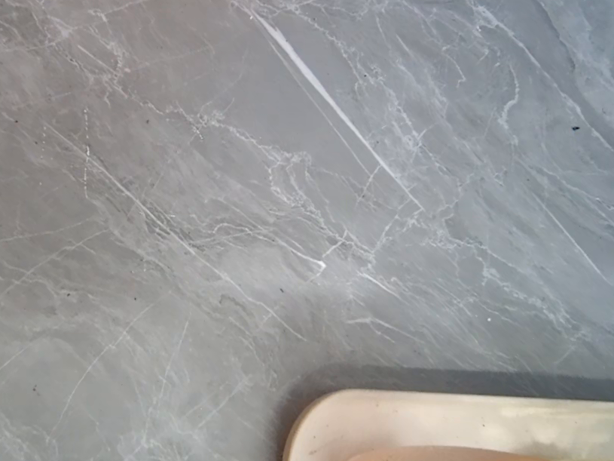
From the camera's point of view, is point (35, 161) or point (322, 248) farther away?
Point (322, 248), by depth.
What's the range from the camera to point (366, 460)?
Point (366, 460) sits about 22.8 cm away.
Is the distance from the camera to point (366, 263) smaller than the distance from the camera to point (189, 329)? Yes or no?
no
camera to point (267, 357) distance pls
Roughly 24.3 cm.
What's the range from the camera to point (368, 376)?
About 26.7 cm from the camera.
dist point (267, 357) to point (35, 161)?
About 13.7 cm.
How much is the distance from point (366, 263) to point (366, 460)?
Estimated: 9.1 cm.
